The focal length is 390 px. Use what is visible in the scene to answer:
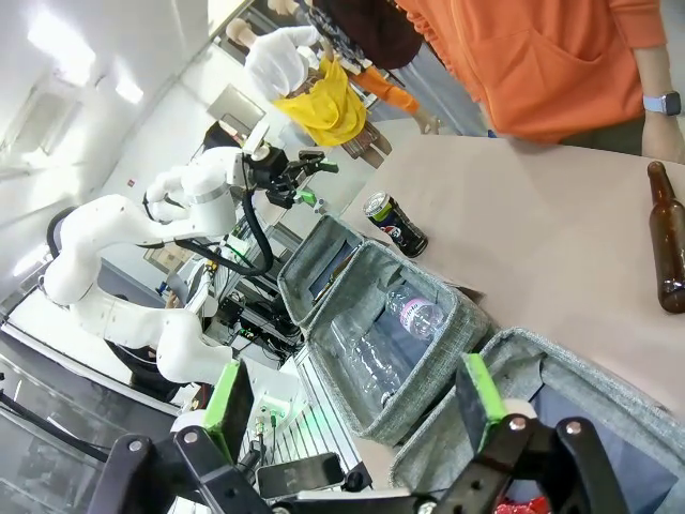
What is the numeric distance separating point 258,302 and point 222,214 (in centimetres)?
184.5

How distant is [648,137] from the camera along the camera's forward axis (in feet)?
1.357

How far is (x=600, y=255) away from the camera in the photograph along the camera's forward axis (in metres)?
0.408

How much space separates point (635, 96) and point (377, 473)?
66.0 centimetres

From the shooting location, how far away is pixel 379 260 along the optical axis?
27.41 inches

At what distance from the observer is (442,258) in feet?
2.165

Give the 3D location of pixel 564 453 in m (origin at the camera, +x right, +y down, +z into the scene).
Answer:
(0.058, 0.049, 0.082)

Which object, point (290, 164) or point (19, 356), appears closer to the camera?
point (290, 164)

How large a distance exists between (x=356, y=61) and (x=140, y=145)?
150.17 inches

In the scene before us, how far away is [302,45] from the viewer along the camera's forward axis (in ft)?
7.477

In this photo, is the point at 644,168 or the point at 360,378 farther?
the point at 360,378

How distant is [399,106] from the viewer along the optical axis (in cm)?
265.8

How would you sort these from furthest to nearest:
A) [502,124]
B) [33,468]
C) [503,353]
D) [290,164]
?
1. [33,468]
2. [290,164]
3. [502,124]
4. [503,353]

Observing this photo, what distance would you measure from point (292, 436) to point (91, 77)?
3148 millimetres

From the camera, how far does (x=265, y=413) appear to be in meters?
0.996

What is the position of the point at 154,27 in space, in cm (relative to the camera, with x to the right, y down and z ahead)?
(-179.6, -226.2, 292.2)

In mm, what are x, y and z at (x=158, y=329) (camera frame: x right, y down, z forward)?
(-449, 158, 870)

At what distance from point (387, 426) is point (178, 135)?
5322 millimetres

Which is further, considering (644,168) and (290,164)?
(290,164)

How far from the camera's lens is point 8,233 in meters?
2.486

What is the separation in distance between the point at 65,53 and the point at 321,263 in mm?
2452

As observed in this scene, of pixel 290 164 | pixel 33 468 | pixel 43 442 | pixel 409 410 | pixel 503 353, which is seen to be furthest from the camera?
pixel 43 442

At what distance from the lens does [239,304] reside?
253.5cm
